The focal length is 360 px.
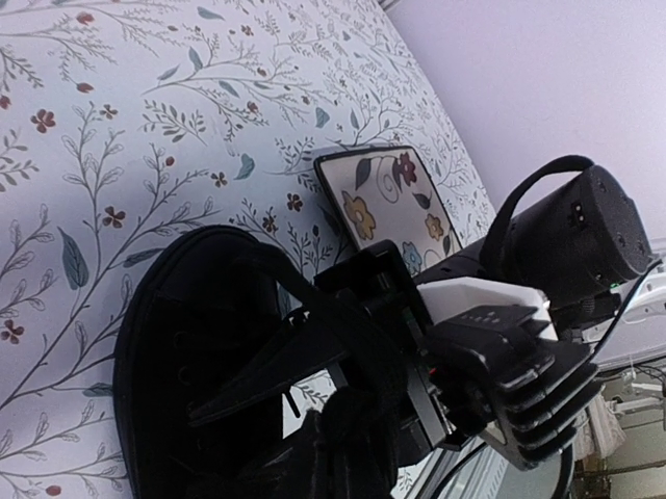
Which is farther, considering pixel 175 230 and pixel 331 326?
pixel 175 230

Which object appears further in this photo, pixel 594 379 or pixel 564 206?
pixel 564 206

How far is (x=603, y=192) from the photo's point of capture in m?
0.123

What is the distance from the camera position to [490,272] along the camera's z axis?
0.165 m

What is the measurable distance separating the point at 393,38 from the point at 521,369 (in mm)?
740

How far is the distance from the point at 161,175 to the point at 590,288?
246 millimetres

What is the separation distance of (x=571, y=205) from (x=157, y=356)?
0.194 m

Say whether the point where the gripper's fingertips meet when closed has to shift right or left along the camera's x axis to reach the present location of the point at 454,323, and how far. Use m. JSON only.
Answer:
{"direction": "right", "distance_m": 0.036}

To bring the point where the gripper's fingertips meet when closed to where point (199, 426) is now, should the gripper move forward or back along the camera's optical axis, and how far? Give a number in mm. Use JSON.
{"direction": "forward", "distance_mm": 46}

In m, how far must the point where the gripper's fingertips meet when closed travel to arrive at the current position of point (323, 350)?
0.033

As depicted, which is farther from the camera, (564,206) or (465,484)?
(465,484)

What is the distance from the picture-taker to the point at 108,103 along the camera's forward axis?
19.2 cm

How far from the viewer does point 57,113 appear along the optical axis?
164 millimetres

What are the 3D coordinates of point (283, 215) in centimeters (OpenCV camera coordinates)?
(-3.6, -2.2, 27.2)

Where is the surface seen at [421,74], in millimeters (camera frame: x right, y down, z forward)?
(194, -359, 672)

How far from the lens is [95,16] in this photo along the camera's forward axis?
195 mm

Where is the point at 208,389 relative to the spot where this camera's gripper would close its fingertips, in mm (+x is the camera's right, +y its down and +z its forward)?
(-56, 15, 55)

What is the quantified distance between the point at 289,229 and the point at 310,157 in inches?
3.30

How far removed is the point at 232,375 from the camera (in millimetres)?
156

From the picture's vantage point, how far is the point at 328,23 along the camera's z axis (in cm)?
45.2

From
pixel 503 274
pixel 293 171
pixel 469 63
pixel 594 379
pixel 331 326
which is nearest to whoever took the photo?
pixel 594 379

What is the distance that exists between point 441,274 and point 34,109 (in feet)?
0.839

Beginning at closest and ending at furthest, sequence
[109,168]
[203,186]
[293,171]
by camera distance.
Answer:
[109,168] → [203,186] → [293,171]

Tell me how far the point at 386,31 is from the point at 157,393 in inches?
28.73

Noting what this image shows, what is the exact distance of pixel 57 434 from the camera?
0.389 feet

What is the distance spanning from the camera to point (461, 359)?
0.083m

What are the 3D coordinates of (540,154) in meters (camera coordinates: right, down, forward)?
(0.437, -0.187, 0.632)
